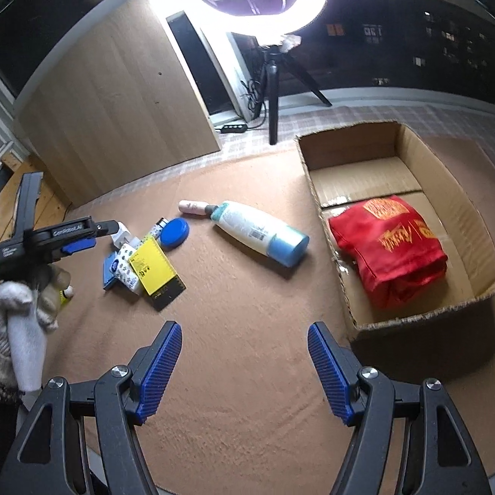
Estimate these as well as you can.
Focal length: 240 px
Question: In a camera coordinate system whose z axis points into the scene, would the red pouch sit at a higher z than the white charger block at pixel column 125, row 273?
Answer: no

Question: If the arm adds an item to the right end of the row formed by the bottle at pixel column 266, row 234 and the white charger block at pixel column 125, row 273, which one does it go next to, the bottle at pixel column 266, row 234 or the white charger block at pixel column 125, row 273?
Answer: the bottle

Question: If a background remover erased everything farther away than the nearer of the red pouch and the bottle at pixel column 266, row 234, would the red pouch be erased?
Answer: no

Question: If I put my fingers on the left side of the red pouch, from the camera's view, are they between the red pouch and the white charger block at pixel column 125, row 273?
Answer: yes

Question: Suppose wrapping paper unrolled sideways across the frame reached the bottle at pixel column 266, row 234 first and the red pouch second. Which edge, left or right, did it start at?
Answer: left

